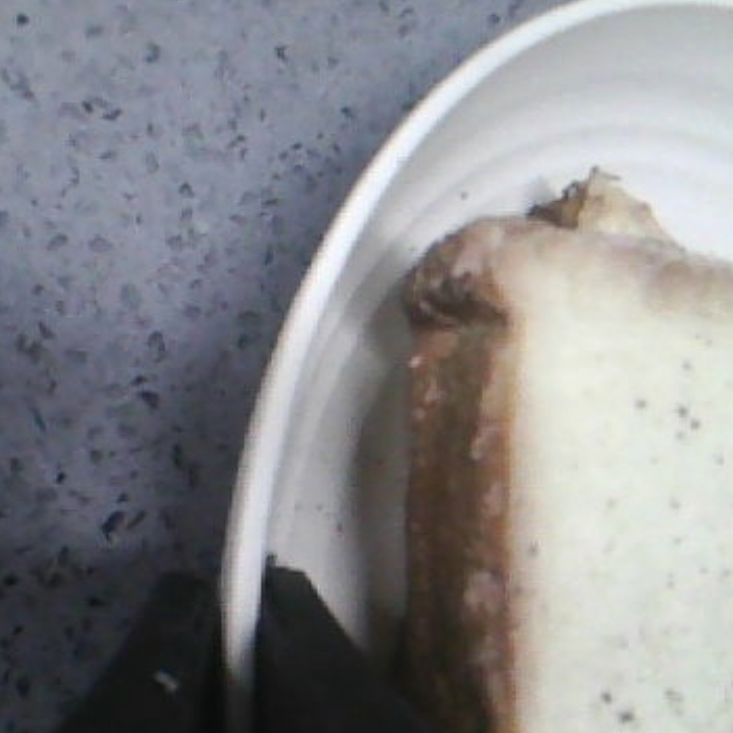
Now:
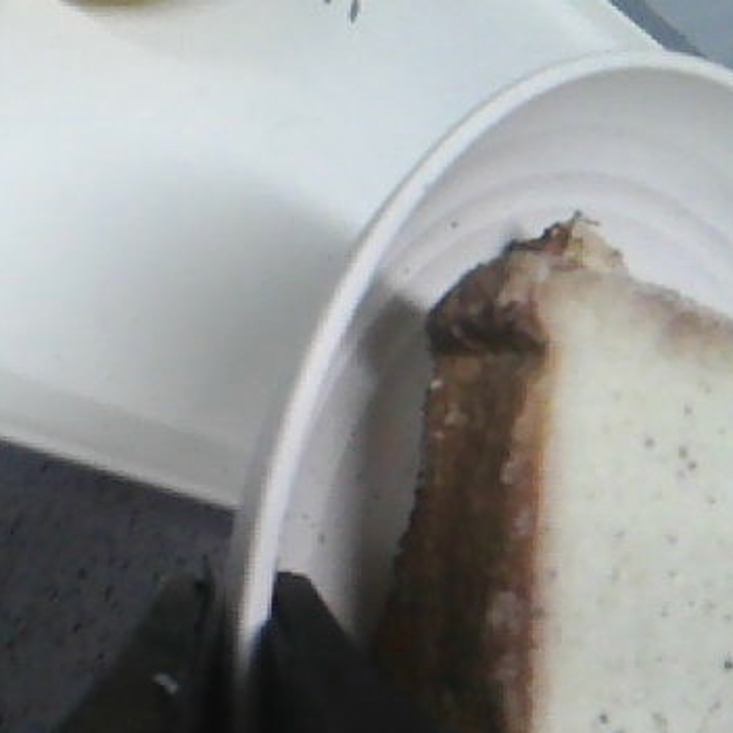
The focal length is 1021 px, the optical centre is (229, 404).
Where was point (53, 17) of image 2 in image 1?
out of view
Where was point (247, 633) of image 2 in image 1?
moved
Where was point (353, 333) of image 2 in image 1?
moved
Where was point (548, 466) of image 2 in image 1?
moved
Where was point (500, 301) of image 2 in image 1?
moved
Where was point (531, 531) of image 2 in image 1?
moved
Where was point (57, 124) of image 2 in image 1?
out of view
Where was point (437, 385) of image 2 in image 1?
moved
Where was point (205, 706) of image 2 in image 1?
on the gripper
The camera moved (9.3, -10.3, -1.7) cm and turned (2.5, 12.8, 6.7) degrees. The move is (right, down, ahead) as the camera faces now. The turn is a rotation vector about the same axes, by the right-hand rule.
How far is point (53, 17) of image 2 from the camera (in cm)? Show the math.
In image 1: out of view, so can't triangulate
Estimated depth ≈ 28.1 cm
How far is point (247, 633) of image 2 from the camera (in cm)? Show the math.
In image 1: it moved, so can't triangulate
Estimated depth ≈ 10.9 cm
